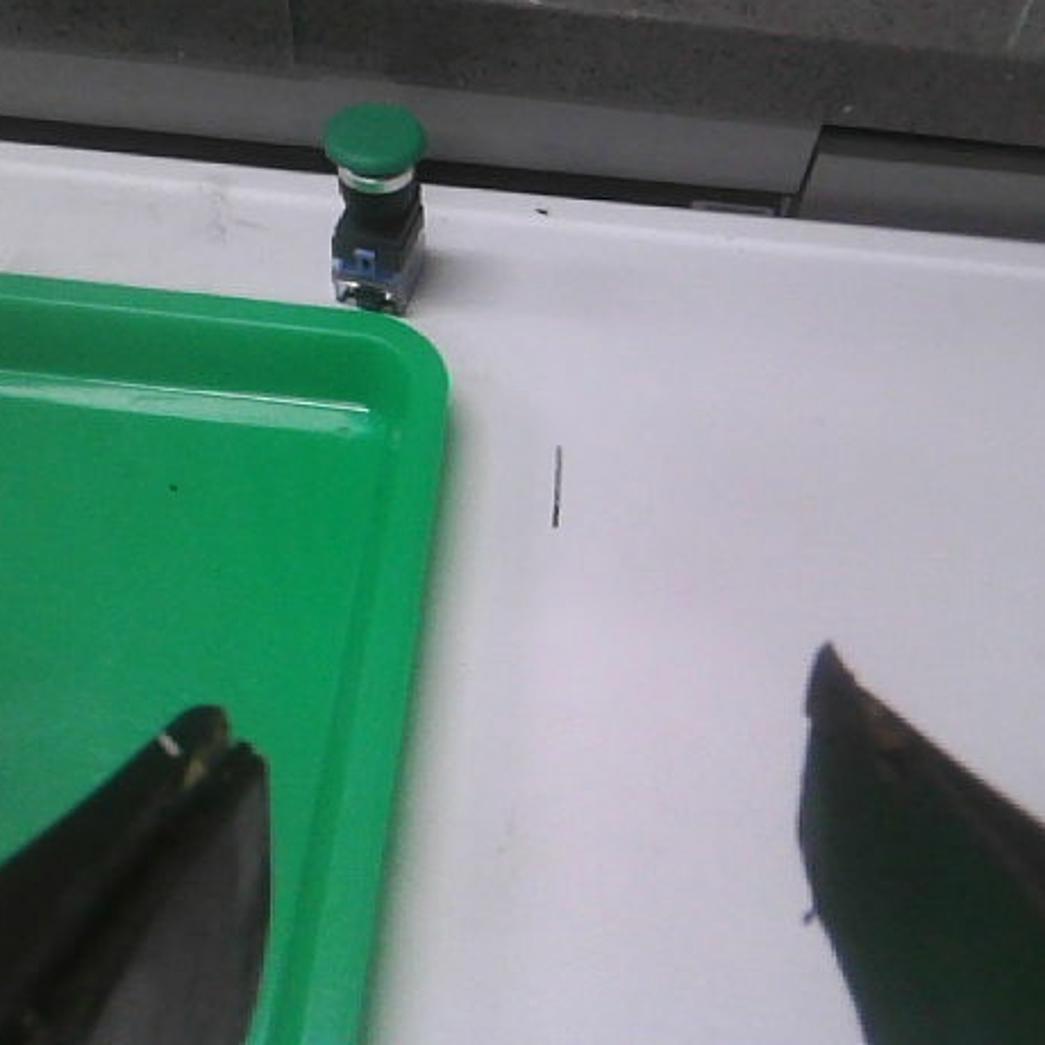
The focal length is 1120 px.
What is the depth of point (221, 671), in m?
0.36
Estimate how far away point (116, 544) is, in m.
0.38
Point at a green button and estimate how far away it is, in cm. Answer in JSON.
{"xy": [371, 137], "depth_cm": 41.6}
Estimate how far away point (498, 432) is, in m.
0.43
